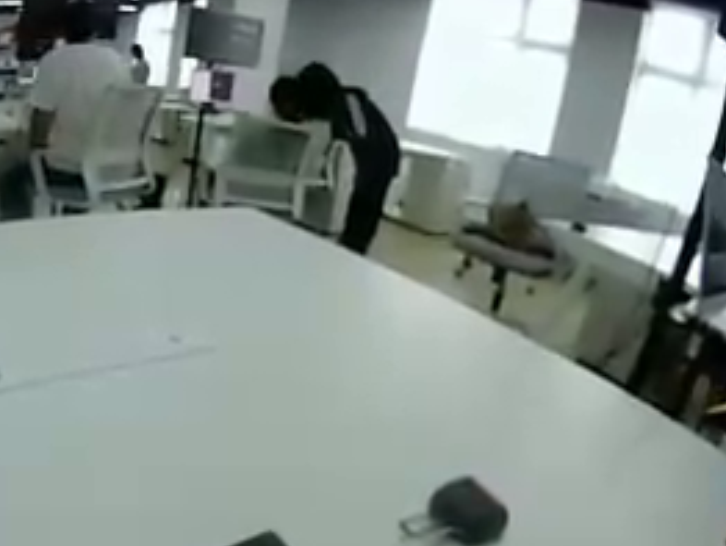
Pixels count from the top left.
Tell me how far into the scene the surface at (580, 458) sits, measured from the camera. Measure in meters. About 0.534 m.
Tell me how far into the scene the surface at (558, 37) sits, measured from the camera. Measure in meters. About 4.754 m.
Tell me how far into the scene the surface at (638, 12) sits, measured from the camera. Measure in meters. About 4.220 m.
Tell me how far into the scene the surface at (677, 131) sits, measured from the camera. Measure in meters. About 4.084 m.
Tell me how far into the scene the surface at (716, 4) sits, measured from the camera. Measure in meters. About 3.700 m.
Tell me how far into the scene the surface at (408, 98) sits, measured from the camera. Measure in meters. About 5.848 m.
